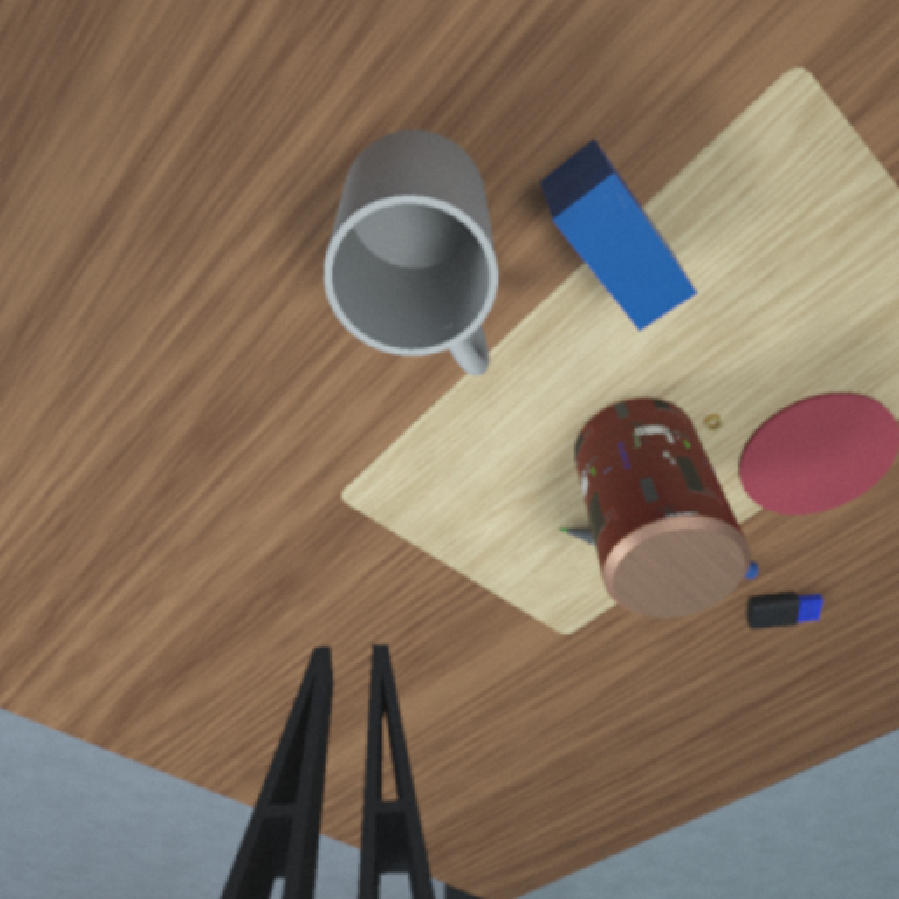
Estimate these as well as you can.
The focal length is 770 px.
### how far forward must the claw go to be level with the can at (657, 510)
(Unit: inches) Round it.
9 in

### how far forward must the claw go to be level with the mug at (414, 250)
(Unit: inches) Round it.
12 in

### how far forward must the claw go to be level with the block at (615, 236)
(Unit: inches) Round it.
10 in

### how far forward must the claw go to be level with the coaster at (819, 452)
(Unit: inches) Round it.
13 in

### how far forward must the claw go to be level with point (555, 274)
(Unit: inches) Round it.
12 in

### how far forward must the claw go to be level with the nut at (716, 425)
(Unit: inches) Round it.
13 in

